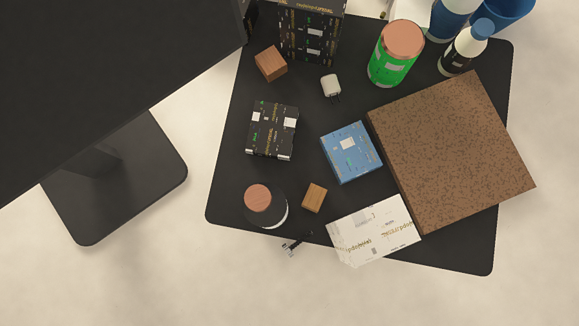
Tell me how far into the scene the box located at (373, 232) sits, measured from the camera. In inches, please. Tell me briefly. Roughly 19.3 inches from the viewpoint.
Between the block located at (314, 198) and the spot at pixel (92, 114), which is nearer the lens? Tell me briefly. The spot at pixel (92, 114), by the look of it.
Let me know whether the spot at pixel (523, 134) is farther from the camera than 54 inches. no
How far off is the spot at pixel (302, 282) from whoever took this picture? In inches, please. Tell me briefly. Around 25.5 inches.
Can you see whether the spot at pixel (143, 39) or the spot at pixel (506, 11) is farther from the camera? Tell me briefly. That would be the spot at pixel (506, 11).
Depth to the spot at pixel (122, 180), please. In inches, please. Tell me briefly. Close to 26.5 inches.
